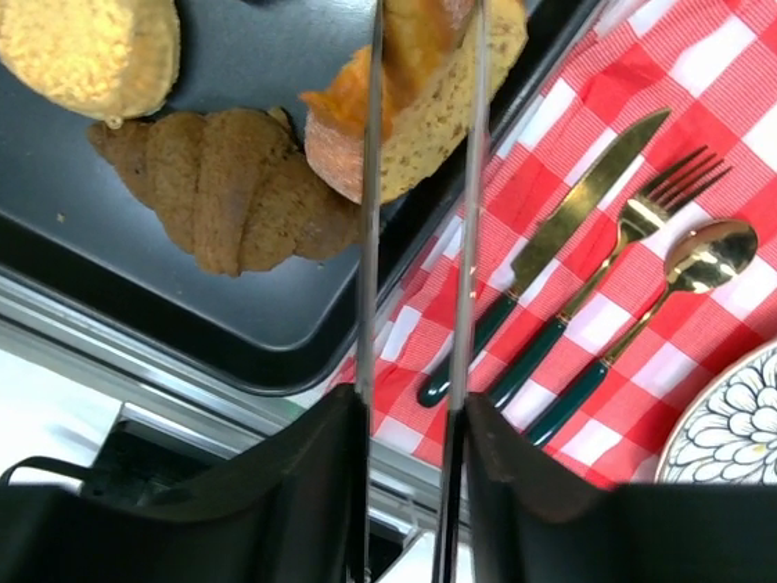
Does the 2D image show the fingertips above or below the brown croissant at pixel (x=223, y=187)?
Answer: Below
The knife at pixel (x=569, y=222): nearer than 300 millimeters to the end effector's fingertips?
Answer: Yes
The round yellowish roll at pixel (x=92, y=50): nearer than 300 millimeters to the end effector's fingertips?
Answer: Yes
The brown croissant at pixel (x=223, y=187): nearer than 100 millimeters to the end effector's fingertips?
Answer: No
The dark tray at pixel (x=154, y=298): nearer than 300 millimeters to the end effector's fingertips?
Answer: Yes
